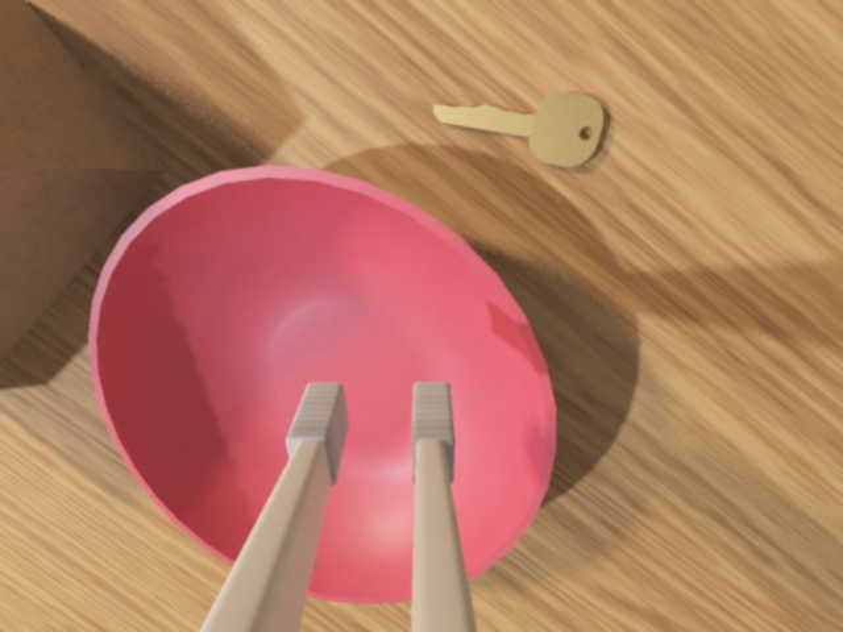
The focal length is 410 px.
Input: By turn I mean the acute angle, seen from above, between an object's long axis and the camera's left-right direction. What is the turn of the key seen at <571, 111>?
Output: about 10°
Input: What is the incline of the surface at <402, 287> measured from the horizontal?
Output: about 28°
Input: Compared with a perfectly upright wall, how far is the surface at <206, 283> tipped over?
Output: about 51°
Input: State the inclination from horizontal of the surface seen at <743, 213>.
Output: about 0°
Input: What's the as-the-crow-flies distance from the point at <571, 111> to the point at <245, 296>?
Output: about 0.133 m
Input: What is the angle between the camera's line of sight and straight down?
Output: about 22°
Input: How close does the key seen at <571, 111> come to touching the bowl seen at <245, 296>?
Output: about 0.037 m
